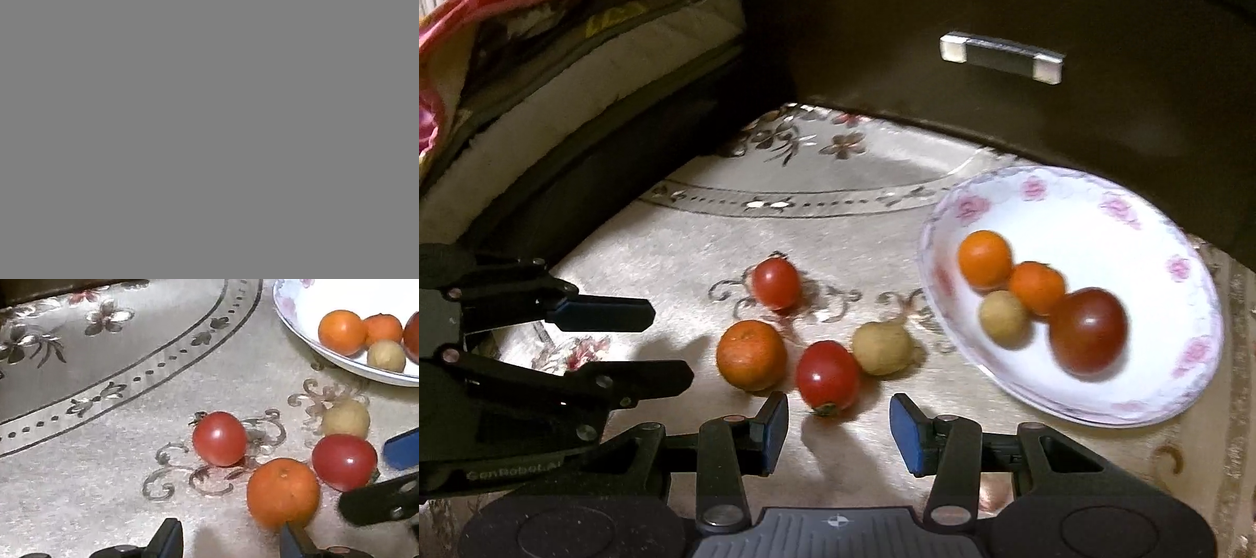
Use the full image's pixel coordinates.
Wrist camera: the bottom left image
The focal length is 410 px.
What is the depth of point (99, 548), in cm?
18.7
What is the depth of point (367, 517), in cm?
16.9
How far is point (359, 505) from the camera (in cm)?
17.1
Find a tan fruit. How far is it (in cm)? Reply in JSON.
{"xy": [347, 419], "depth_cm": 21.6}
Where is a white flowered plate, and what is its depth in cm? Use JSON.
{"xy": [305, 279], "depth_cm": 31.6}
